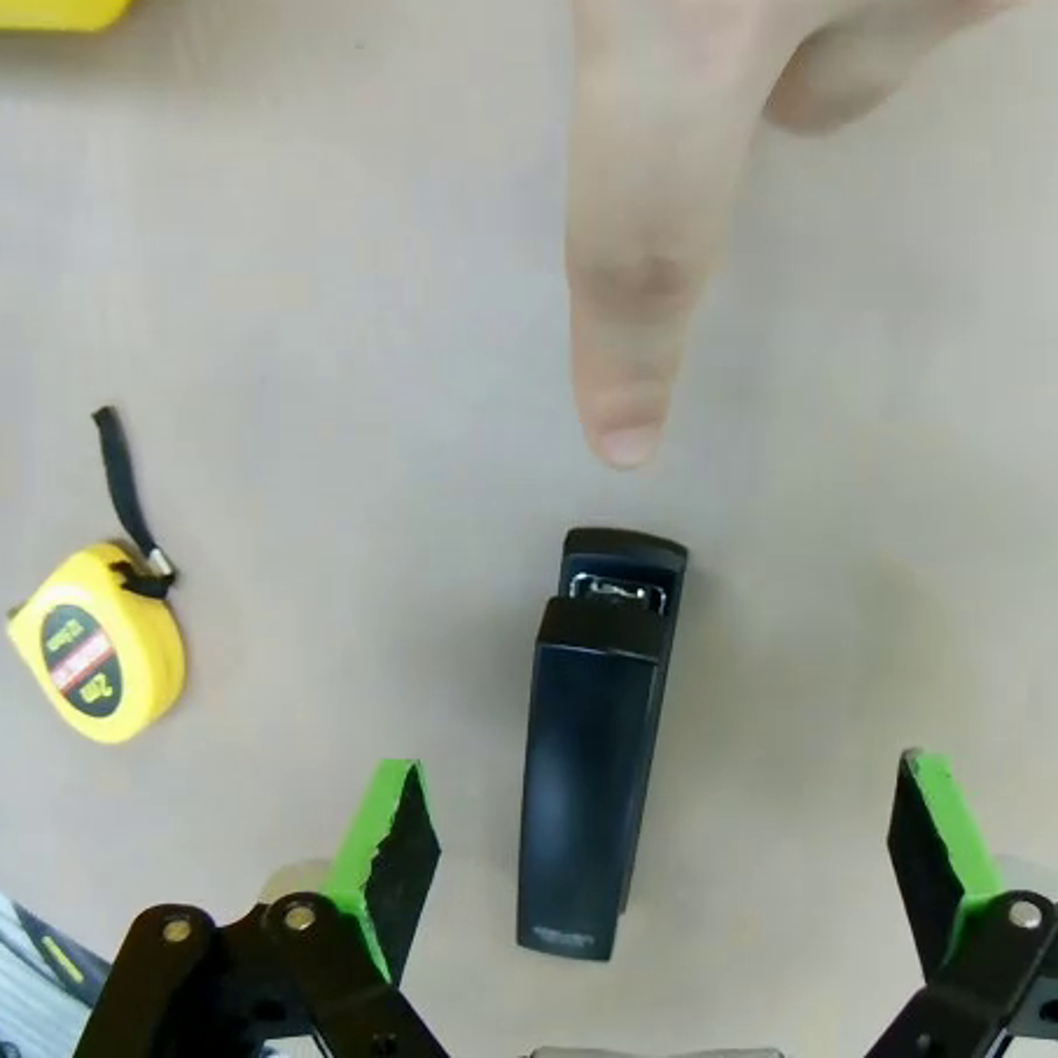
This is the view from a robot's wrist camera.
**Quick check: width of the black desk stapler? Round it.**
3cm.

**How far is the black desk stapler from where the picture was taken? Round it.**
18cm.

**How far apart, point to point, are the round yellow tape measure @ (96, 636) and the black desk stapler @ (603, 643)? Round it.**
17cm.

